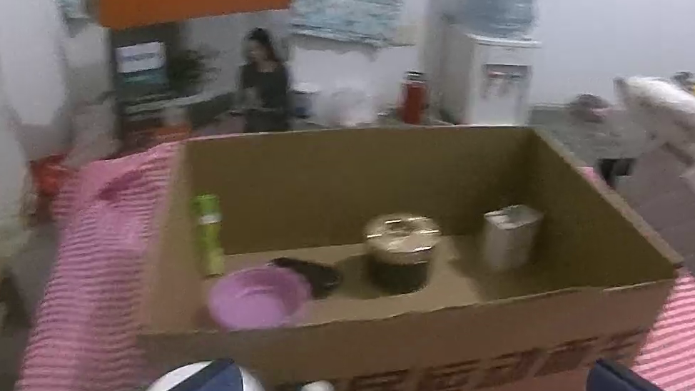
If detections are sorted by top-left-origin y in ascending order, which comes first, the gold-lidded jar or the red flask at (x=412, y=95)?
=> the red flask
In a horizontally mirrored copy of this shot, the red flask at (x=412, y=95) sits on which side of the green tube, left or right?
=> left
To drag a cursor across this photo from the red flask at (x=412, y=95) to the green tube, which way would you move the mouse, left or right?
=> left
